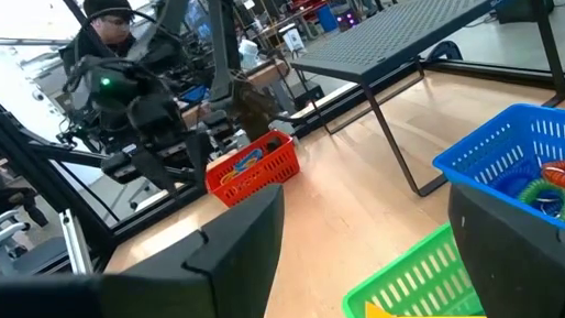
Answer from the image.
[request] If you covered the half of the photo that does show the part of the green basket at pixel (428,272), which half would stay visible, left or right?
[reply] Left
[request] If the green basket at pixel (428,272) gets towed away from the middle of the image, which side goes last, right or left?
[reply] Left
